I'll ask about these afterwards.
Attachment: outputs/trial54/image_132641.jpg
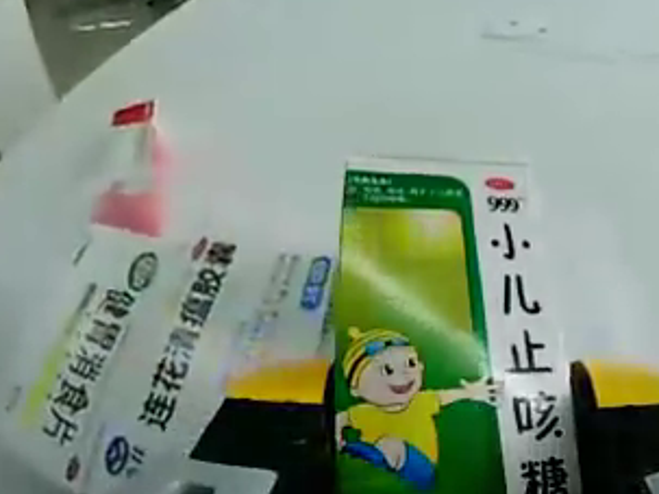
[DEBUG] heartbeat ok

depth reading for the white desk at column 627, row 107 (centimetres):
30.6
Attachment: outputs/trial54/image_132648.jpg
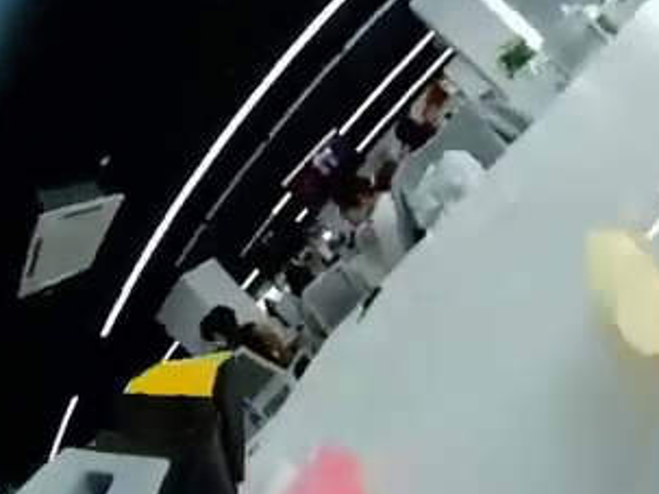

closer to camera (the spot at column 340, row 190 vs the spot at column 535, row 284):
spot at column 535, row 284
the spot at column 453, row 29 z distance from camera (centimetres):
511.5
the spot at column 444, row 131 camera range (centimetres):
163.6
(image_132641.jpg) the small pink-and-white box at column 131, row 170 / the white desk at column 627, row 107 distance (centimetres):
38.5
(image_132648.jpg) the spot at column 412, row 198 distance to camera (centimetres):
166.2
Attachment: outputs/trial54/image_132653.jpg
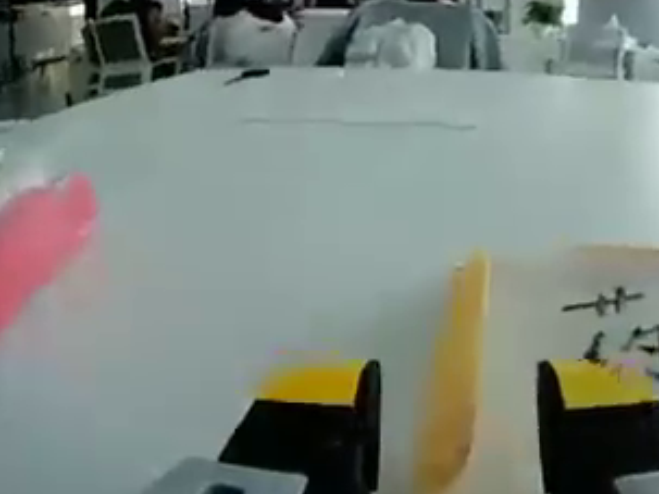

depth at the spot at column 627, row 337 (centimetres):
16.6
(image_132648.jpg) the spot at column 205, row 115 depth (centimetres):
404.7
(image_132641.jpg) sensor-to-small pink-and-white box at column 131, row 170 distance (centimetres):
29.9
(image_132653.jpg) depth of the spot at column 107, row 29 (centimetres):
255.3
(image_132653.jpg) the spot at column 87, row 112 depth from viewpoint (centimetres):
73.6
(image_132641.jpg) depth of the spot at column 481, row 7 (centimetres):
46.9
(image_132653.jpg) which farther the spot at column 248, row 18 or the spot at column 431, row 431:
spot at column 248, row 18
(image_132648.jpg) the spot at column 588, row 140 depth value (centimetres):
47.7
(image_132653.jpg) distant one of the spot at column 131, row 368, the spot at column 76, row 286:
spot at column 76, row 286
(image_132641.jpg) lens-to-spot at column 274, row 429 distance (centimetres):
9.0
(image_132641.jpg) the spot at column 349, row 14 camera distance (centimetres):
49.2
